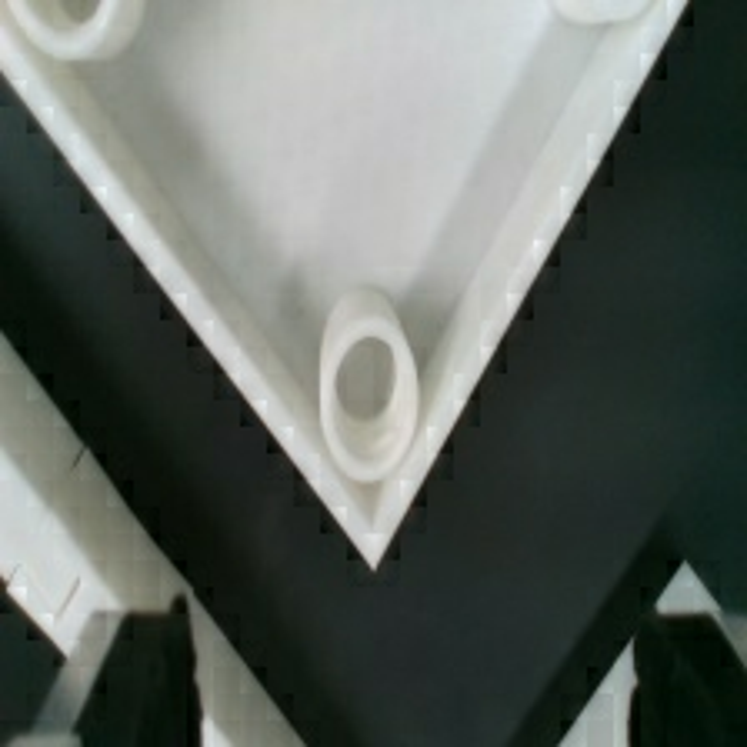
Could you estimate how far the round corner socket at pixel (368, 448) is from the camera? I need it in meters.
0.18
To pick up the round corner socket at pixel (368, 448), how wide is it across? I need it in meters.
0.03
